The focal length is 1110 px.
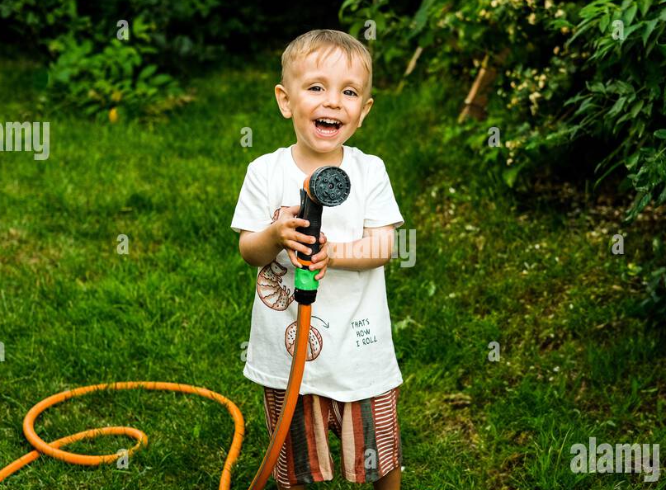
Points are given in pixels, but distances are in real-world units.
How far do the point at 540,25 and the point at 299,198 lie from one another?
229cm

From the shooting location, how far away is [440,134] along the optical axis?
539 cm

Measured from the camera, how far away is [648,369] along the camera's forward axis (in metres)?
3.70

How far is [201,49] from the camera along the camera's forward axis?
257 inches

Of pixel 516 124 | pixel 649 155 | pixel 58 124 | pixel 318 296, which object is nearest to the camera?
pixel 318 296

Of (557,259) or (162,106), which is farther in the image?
(162,106)

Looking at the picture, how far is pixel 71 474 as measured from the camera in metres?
3.34

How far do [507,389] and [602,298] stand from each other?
61cm

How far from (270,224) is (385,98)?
3289mm

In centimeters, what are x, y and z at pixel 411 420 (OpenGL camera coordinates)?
(26, -58, -363)

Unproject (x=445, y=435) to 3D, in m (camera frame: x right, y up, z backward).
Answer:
(0.36, -0.62, -3.58)

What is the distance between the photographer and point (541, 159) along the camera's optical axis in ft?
15.0

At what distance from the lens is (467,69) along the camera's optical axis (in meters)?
5.44

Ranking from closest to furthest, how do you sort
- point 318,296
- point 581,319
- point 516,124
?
point 318,296 → point 581,319 → point 516,124

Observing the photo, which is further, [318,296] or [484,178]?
[484,178]

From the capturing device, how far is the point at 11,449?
3.45 metres

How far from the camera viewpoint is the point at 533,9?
14.9 ft

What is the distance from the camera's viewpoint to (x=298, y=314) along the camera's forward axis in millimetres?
2653

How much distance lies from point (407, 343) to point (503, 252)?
71 cm

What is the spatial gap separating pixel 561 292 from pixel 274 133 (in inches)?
80.1

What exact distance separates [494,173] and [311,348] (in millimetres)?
2251

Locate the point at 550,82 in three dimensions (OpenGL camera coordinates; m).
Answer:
(0.86, 0.64, -4.40)

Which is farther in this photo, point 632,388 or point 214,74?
point 214,74
